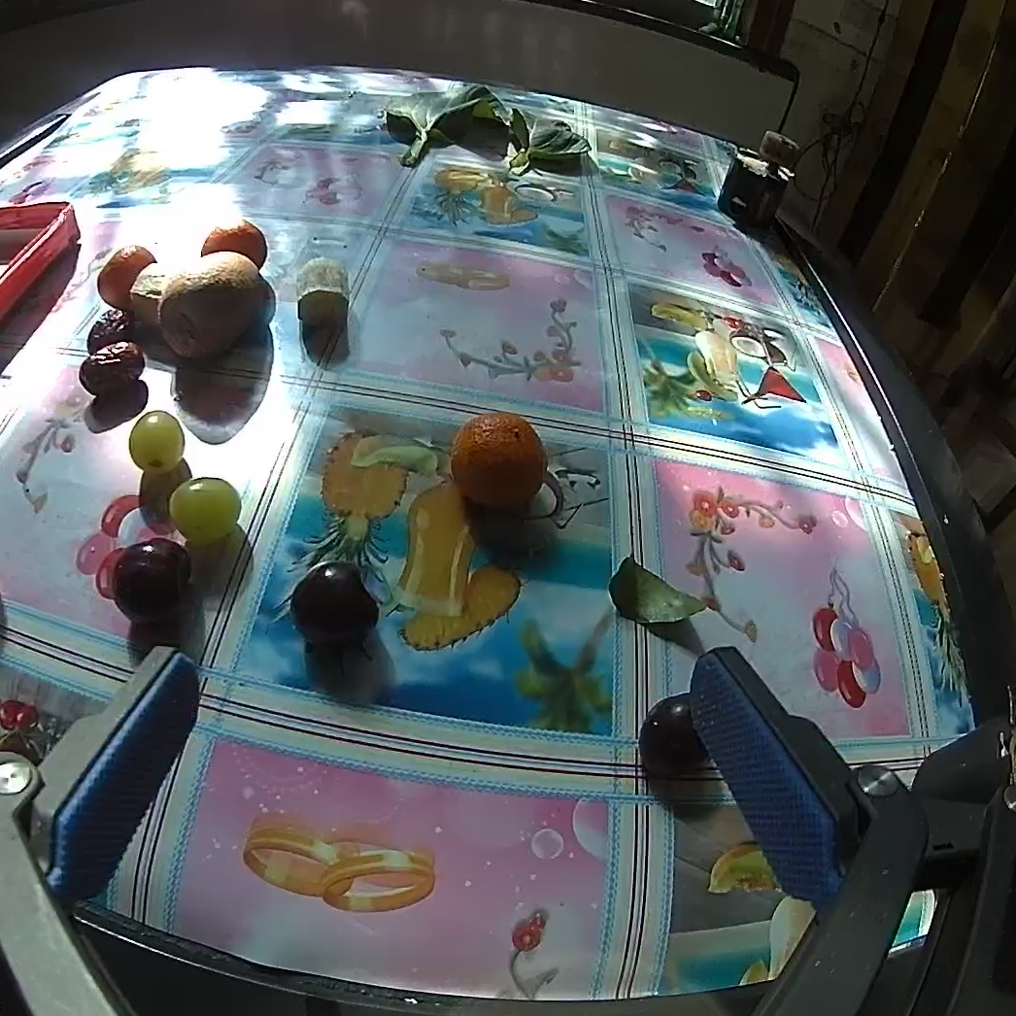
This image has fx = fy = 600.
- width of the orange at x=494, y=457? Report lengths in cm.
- 3.5 cm
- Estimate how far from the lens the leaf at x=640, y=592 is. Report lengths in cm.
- 21.4 cm
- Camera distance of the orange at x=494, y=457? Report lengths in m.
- 0.214 m
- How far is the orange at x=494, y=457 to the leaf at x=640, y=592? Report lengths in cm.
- 7.5 cm
